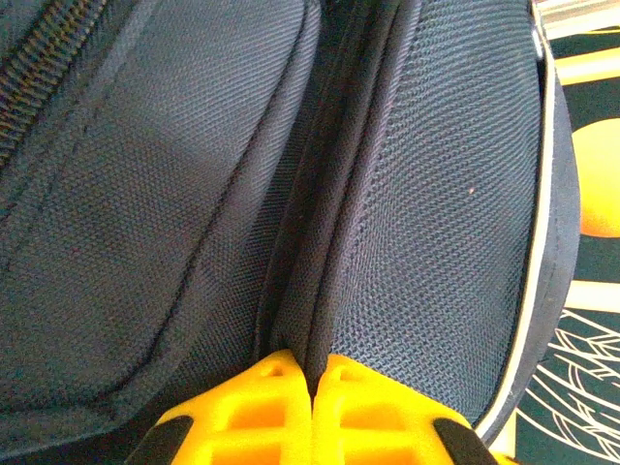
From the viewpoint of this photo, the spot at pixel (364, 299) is 96 mm away.
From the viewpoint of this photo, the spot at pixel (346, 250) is 86 mm away.
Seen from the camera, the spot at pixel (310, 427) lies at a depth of 62 mm.
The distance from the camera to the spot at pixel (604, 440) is 567 mm.
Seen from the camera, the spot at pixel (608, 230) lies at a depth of 573 mm.
